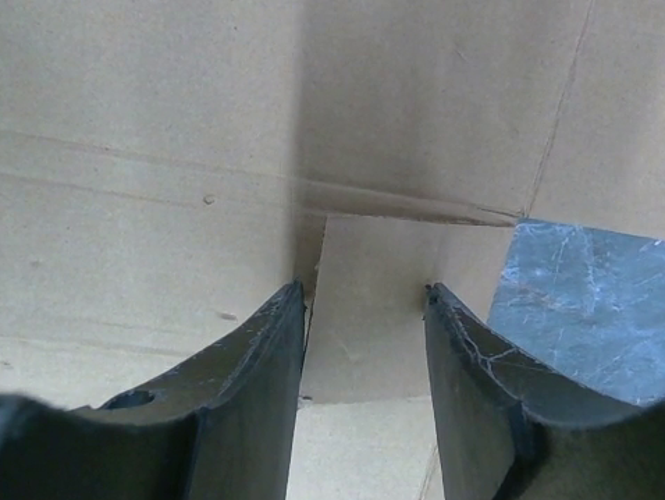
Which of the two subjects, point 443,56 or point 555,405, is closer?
point 555,405

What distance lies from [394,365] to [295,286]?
0.045 meters

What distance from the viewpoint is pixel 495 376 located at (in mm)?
84

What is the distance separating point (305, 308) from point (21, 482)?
120mm

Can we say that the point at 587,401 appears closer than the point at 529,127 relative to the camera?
Yes

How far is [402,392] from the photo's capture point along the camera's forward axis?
0.171m

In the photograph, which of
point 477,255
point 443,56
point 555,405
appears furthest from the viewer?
point 477,255

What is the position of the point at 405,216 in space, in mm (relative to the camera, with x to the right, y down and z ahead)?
(20, -9, 148)

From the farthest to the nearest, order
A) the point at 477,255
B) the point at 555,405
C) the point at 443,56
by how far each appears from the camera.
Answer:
the point at 477,255 > the point at 443,56 > the point at 555,405

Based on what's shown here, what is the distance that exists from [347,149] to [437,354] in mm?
57

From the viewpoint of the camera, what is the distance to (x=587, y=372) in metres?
0.171

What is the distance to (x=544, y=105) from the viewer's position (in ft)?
0.453

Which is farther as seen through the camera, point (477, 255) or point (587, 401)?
point (477, 255)

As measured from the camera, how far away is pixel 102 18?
0.418ft

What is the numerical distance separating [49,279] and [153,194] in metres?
0.038

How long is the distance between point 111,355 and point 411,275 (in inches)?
3.52

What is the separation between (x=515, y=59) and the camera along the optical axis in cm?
13.3

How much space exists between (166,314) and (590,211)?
0.407 feet

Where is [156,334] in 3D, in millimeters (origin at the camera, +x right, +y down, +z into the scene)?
(-50, 24, 159)

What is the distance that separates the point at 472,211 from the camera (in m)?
0.148

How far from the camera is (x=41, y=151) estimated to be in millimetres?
139

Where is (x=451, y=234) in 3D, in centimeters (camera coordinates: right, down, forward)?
(3.4, -0.4, 15.1)

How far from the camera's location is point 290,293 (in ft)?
0.448
